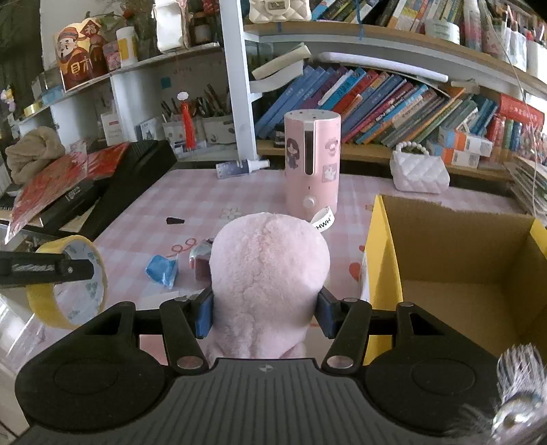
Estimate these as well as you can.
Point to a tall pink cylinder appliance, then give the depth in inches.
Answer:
(x=313, y=161), 13.1 in
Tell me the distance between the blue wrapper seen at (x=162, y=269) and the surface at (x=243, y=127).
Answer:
The vector from the blue wrapper seen at (x=162, y=269) to the surface at (x=243, y=127) has a length of 14.2 in.
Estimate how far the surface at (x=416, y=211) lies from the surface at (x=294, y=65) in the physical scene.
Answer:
Measured in 3D, the distance from the surface at (x=294, y=65) to the surface at (x=416, y=211) is 16.3 in.
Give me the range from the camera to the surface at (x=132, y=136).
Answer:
The camera sees the surface at (x=132, y=136) at a depth of 27.9 in.
